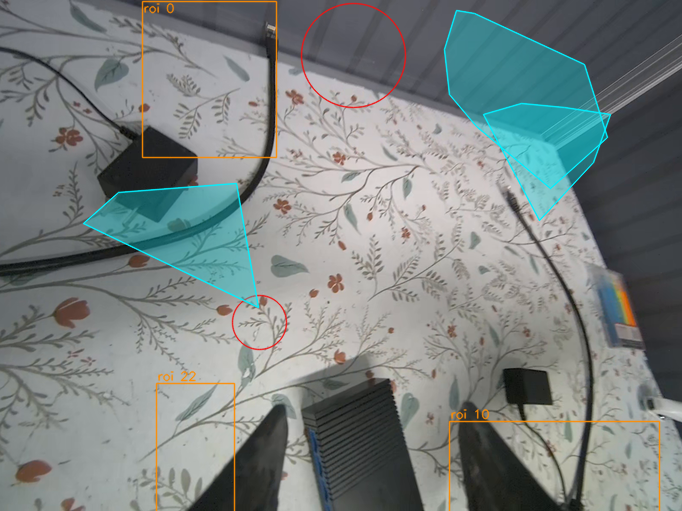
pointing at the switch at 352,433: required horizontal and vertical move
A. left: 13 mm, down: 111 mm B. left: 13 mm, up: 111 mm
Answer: A
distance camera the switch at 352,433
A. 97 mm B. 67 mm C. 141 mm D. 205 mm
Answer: D
